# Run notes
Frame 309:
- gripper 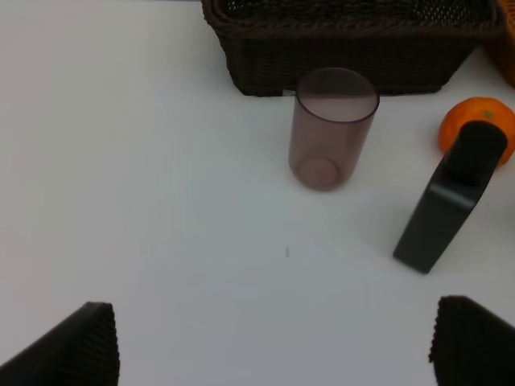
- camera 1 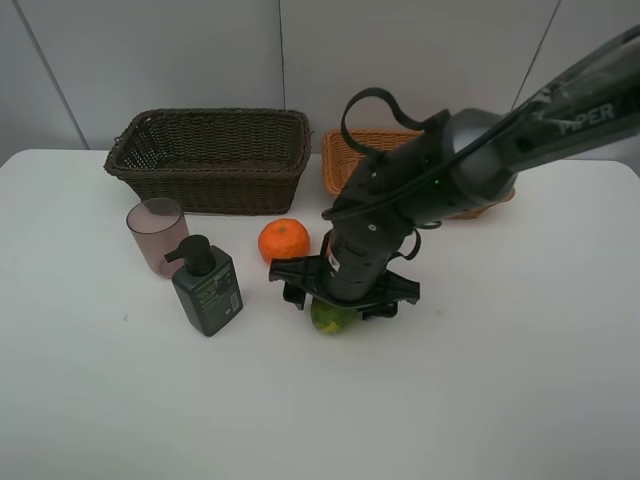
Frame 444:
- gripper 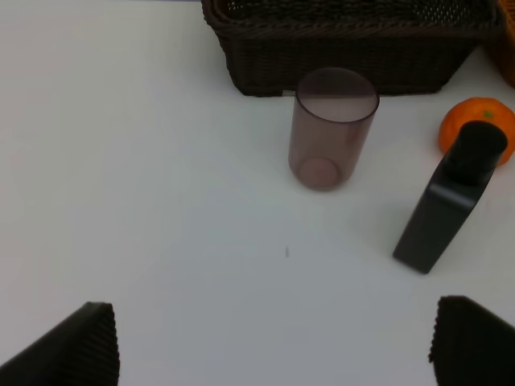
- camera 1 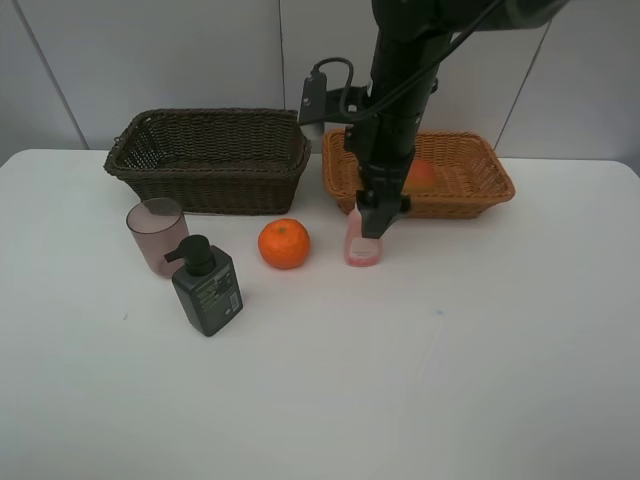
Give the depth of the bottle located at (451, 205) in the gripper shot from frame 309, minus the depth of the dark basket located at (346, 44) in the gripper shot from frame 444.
-11.9 centimeters
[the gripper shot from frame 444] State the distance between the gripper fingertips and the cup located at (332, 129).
27.8 centimeters
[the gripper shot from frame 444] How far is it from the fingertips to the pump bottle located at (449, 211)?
25.4 centimeters
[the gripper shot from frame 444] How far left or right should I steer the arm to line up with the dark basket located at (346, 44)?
right by 7.8 centimeters
